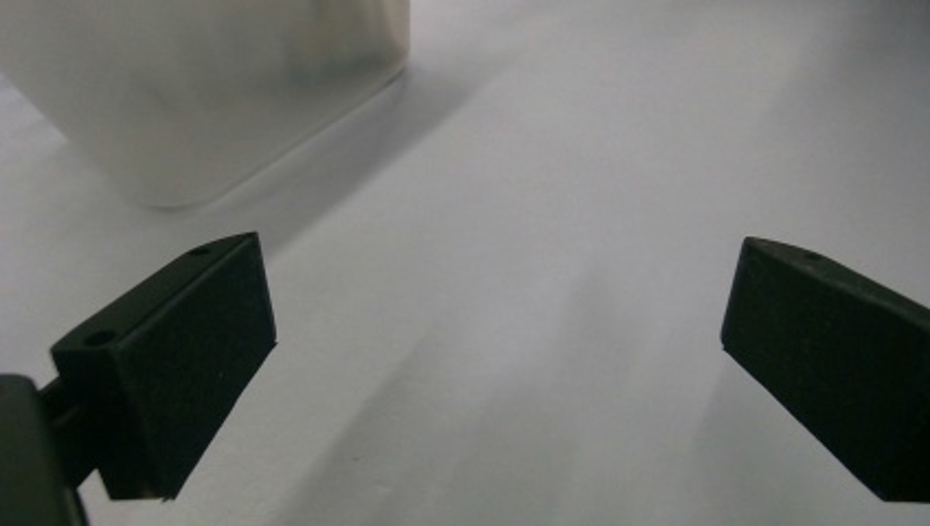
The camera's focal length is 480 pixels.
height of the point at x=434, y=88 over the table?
Its height is 0 mm.
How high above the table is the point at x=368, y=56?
Its height is 22 mm.
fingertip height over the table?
The drop is 30 mm.
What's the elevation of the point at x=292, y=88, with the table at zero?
Its height is 26 mm.
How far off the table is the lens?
The camera is at 125 mm.
